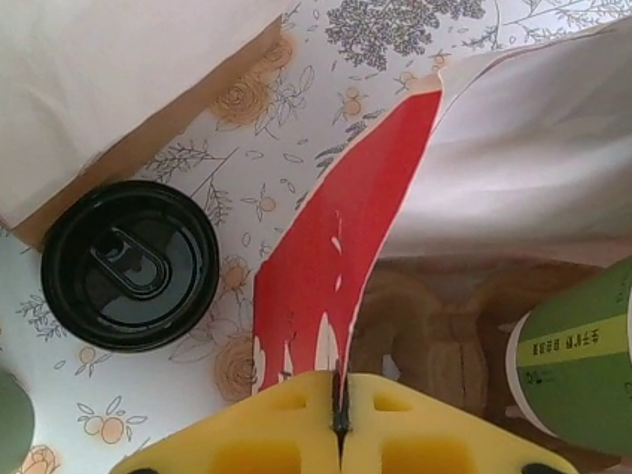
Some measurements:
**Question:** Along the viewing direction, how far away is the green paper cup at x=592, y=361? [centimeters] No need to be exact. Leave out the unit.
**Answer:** 19

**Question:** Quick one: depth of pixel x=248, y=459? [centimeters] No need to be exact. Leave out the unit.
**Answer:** 8

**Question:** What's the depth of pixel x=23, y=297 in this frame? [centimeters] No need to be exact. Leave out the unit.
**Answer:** 33

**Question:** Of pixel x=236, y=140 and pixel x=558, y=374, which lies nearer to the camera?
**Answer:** pixel x=558, y=374

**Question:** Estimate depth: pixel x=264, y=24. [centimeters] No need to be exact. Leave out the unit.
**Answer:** 32

